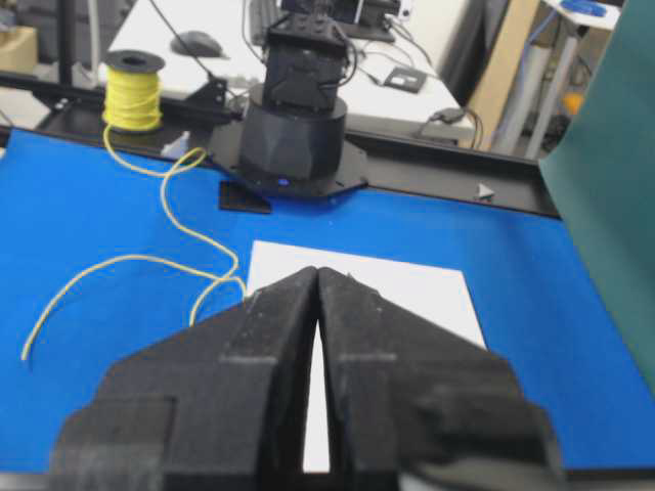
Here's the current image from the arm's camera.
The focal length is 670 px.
Question: check: width of the yellow solder spool @ <136, 91> < 2 inches? Answer yes or no.
Answer: no

Question: What's the real length of the yellow solder spool @ <136, 91>, longest dimension in inches?
Answer: 4.2 inches

